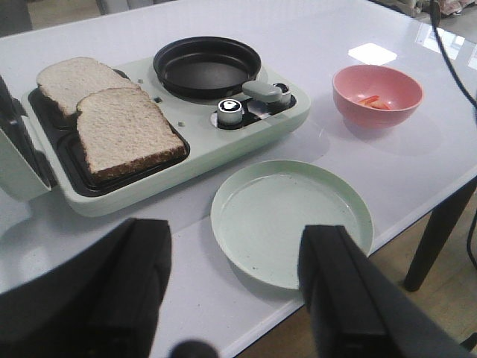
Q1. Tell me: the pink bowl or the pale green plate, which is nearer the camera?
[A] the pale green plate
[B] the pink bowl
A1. [A] the pale green plate

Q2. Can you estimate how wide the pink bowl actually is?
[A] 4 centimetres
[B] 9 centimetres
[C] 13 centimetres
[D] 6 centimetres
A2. [C] 13 centimetres

